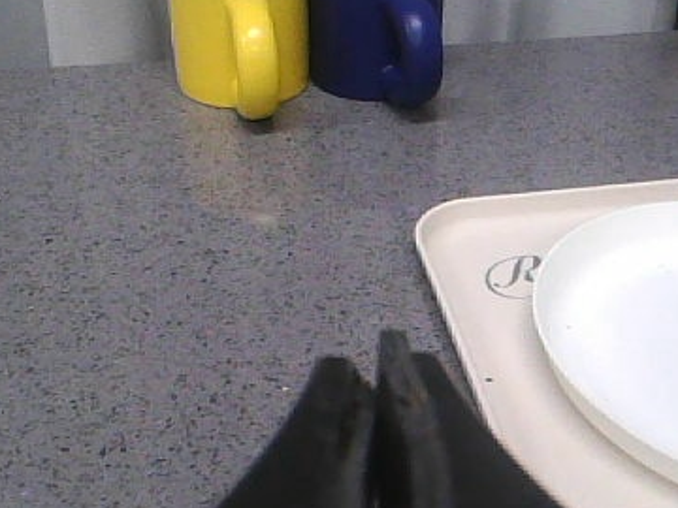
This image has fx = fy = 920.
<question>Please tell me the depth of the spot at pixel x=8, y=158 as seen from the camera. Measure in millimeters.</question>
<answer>Around 532 millimeters.</answer>
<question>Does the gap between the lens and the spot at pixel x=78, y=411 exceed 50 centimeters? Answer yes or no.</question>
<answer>no</answer>
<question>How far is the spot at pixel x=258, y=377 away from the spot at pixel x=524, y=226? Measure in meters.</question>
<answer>0.164 meters</answer>
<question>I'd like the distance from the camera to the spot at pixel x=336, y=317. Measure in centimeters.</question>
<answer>Around 40.4 centimeters.</answer>
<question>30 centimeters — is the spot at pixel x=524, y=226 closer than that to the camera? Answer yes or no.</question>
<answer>no</answer>
